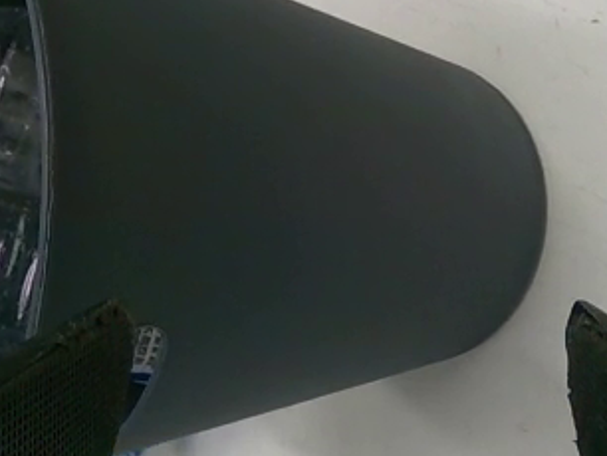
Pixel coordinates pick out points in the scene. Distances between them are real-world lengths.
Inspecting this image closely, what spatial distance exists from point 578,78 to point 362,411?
217 mm

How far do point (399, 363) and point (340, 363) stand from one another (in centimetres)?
5.0

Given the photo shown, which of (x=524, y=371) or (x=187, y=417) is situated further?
(x=524, y=371)

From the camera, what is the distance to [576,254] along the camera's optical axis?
1.125 ft

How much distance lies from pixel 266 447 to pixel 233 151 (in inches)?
12.82

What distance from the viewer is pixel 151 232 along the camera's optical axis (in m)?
0.200

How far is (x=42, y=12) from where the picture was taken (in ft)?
0.617

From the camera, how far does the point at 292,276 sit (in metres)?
0.242

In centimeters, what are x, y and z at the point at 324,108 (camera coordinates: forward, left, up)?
(25.0, -0.7, 3.8)

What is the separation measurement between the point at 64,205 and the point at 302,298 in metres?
0.090

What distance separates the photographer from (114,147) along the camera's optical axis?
0.629 feet

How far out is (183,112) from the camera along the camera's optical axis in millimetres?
207

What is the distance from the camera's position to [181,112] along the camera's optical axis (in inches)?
8.14

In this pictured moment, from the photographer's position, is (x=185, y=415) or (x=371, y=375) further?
(x=371, y=375)

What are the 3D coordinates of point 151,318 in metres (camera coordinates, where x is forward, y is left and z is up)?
(0.209, 0.039, -0.024)

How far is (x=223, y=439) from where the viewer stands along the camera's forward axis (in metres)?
0.535

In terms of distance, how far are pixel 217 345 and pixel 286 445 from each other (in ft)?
0.897

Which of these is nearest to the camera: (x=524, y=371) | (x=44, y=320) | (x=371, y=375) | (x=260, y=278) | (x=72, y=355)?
(x=72, y=355)

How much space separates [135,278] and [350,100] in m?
0.100

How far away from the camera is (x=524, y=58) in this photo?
364 mm

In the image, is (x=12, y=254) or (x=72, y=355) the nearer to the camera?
(x=72, y=355)

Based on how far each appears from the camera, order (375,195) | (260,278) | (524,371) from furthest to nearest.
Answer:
(524,371) > (375,195) > (260,278)

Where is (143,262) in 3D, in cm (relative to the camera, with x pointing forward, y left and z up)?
(20.1, 4.0, -0.9)
